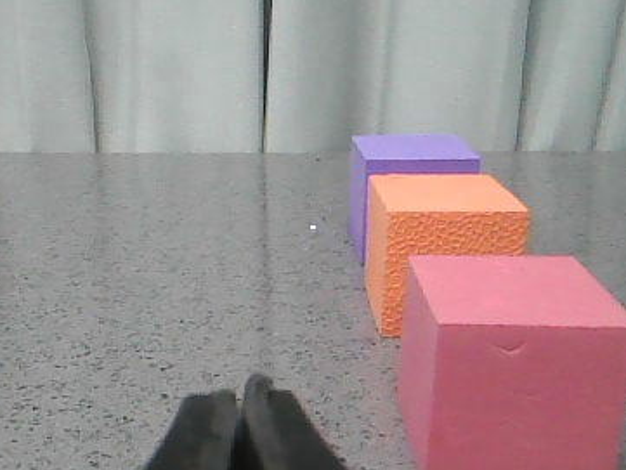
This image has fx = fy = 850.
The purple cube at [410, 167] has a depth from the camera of 18.1 inches.
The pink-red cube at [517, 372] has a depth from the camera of 10.4 inches.
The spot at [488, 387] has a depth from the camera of 10.4 inches.
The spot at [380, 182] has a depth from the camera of 16.2 inches.
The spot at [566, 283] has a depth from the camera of 11.4 inches.
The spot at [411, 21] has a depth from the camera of 27.5 inches.
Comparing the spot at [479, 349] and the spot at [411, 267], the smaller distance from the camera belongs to the spot at [479, 349].
